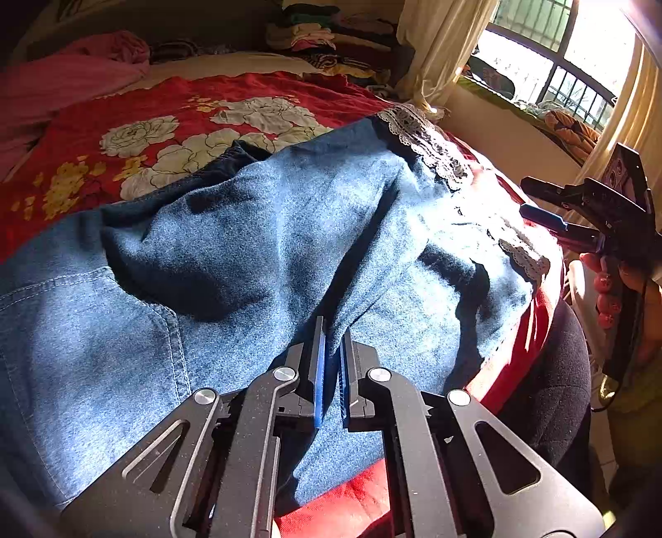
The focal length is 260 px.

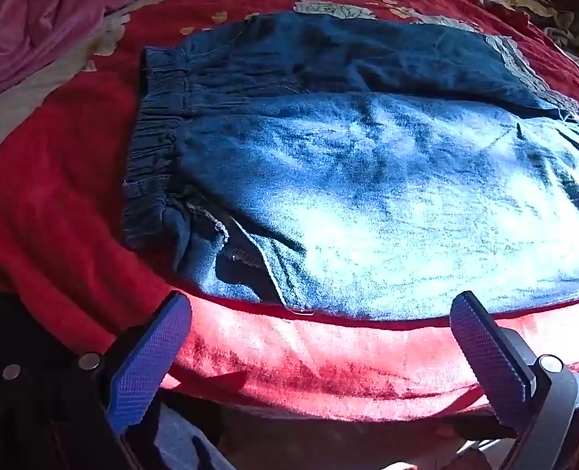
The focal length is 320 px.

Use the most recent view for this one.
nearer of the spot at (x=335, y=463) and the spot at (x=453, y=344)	the spot at (x=453, y=344)
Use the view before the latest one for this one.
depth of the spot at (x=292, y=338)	11.8cm
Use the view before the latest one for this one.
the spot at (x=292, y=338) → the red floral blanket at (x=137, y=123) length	33.4cm
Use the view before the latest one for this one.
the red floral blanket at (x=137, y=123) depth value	22.1cm
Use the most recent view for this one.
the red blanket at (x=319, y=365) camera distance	15.4cm
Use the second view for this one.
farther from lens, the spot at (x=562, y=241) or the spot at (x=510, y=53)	the spot at (x=510, y=53)
